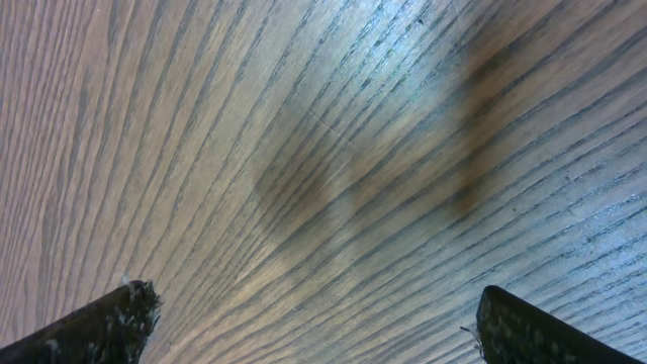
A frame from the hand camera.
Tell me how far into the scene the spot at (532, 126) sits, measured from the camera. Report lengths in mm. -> It's about 101 mm away.
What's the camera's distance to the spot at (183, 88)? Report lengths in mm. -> About 139 mm.
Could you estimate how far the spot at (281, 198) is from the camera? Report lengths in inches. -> It's 5.6 in away.
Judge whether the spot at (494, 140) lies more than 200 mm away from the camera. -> no
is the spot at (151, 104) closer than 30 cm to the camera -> yes
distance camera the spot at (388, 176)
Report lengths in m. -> Its depth is about 0.123 m.
